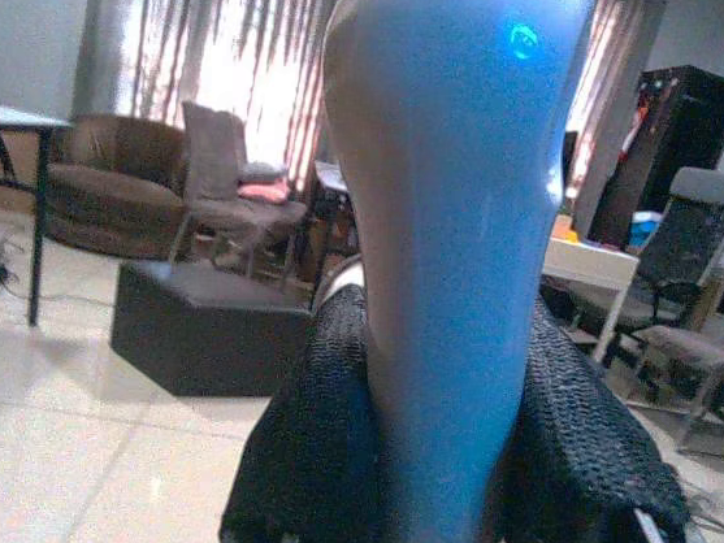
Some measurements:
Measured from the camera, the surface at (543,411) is 0.067 metres away.
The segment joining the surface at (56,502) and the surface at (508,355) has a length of 1.181 metres.
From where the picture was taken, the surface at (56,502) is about 1.000 metres away.
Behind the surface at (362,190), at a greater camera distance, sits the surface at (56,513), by 0.913 metres.
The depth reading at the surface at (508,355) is 0.060 metres.
